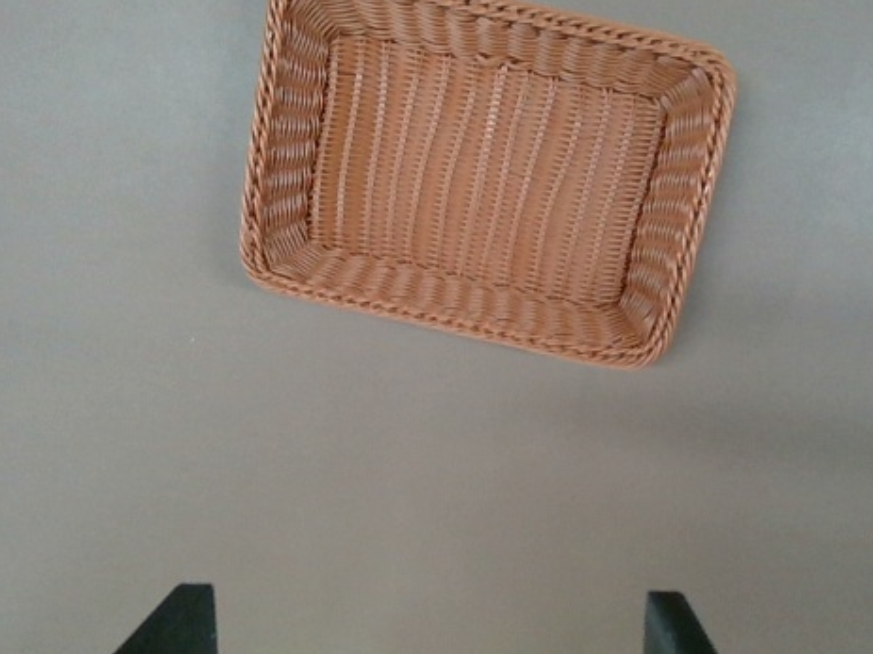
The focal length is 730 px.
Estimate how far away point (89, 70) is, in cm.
59.9
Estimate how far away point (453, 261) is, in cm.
61.9
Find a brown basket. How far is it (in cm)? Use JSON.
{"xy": [485, 166], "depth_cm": 60.0}
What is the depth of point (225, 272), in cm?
63.4
